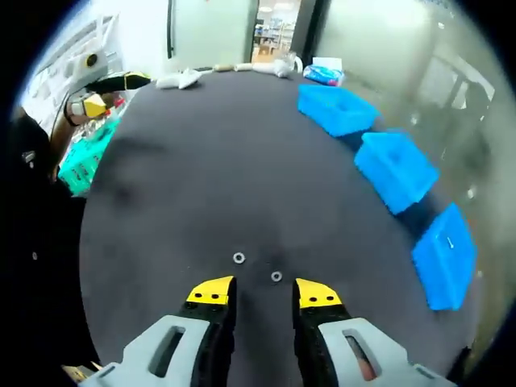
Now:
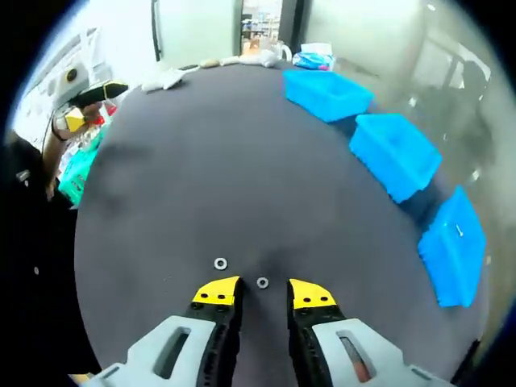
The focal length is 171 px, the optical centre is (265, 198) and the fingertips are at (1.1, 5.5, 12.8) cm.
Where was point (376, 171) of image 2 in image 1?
[377, 185]
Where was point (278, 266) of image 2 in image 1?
[286, 265]
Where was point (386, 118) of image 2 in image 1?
[390, 137]
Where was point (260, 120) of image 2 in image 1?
[274, 130]
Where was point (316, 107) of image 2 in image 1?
[326, 121]
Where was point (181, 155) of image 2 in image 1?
[196, 155]
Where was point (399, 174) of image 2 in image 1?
[397, 188]
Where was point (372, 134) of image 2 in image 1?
[375, 151]
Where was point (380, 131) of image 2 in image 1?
[384, 149]
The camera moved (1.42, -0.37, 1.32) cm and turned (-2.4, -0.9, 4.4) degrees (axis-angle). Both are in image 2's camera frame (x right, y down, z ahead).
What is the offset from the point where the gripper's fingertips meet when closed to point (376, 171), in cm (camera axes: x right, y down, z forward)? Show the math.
Match in image 1: (377, 185)
Lens distortion: too large to triangulate
Depth by eye ≈ 18.6 cm
Right of the camera ≈ 14.4 cm
Down from the camera ≈ -3.5 cm
Offset = (right, down, depth) − fingertips = (14.4, -3.5, 18.6) − (1.1, 5.5, 12.8) = (13.3, -9.0, 5.8) cm
Would the fingertips close on that exact spot? no
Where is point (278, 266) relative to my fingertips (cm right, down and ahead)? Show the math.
Match in image 1: (286, 265)
Lens distortion: small
With the camera's turn undone = (286, 265) rotated by (2.4, 0.9, -4.4) degrees = (293, 255)
Disparity in x = 293 − 278 = 15 px
Pixels from centre = 293 − 265 = 28 px
Depth = (focal length × move right − pixels from centre × move ahead) ÷ disparity = (171 × 1.42 − 28 × 1.32) ÷ 15 = (242.82 − 36.96) ÷ 15 = 205.86 ÷ 15 = 13.7 cm
Right of the camera ≈ 1.1 cm
Down from the camera ≈ 5.8 cm
Offset = (right, down, depth) − fingertips = (1.1, 5.8, 13.7) − (1.1, 5.5, 12.8) = (0.0, 0.3, 0.9) cm
Would the fingertips close on that exact spot? maybe
